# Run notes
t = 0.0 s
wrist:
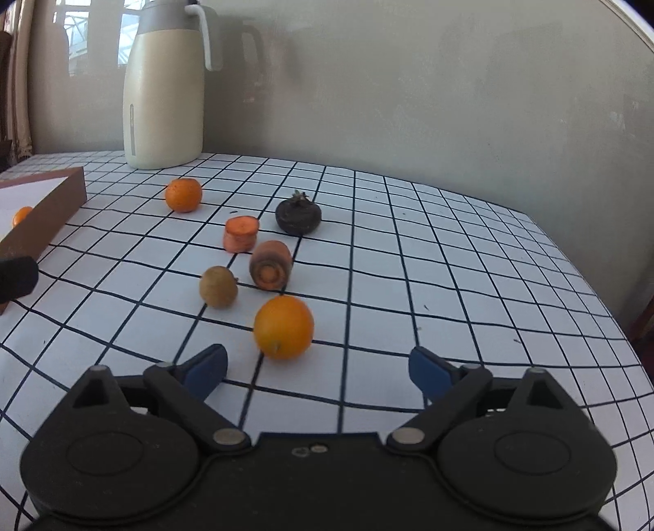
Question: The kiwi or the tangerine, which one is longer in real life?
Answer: the tangerine

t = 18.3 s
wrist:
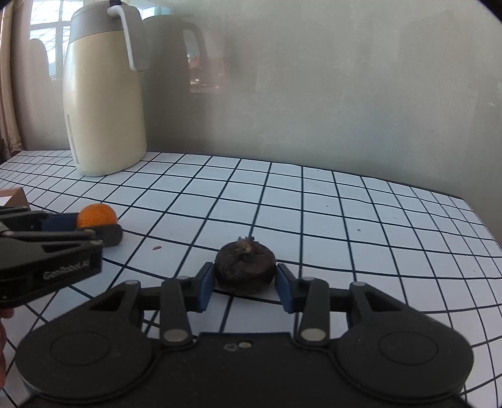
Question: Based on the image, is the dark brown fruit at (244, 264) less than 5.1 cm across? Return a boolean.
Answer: true

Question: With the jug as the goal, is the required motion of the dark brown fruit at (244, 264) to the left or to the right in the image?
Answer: left

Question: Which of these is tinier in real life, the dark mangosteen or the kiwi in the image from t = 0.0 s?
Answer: the kiwi

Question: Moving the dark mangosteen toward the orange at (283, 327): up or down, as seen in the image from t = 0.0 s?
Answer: down

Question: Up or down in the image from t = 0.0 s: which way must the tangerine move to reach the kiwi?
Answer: down

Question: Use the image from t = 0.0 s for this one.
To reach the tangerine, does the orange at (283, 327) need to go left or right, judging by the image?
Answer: left

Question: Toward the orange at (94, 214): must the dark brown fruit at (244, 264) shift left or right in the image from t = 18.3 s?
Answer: left

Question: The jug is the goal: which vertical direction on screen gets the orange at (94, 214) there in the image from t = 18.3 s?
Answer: up

